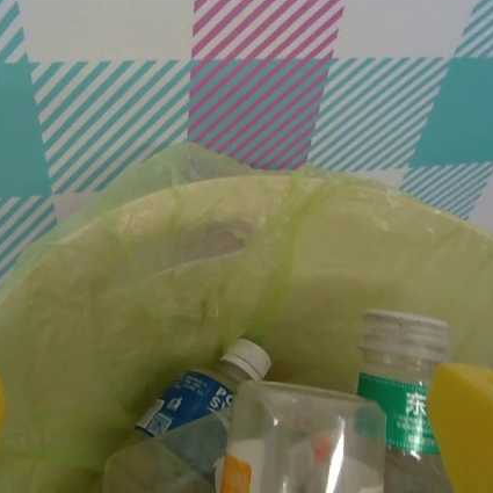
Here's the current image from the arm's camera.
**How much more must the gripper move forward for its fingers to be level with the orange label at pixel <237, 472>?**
approximately 3.5 cm

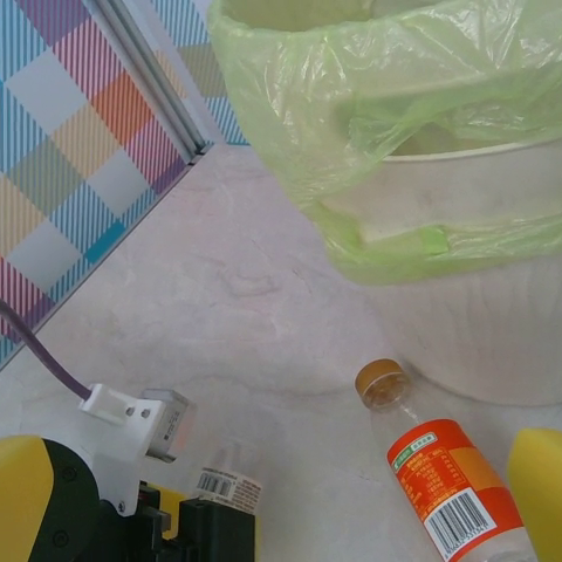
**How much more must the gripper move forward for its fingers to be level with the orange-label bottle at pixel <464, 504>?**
approximately 10.8 cm

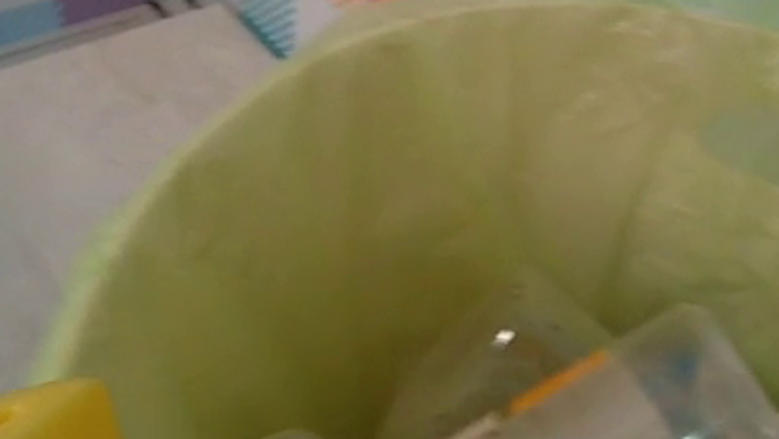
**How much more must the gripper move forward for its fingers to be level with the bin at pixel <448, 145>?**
approximately 15.7 cm

